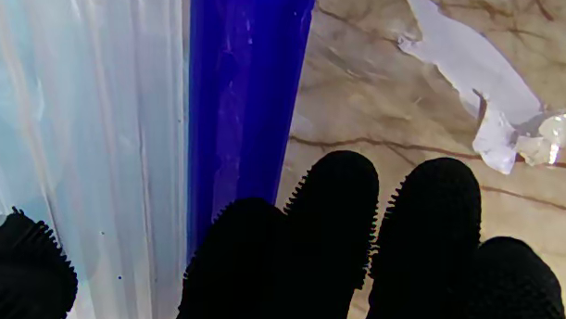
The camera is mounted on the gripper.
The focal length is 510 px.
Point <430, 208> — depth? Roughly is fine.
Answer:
Somewhere near 11 centimeters.
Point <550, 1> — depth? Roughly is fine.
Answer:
Somewhere near 11 centimeters.
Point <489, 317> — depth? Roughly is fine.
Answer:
Somewhere near 10 centimeters.
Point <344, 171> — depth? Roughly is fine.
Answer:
Somewhere near 12 centimeters.
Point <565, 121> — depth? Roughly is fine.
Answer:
Somewhere near 12 centimeters.
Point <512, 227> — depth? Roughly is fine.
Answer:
Somewhere near 14 centimeters.
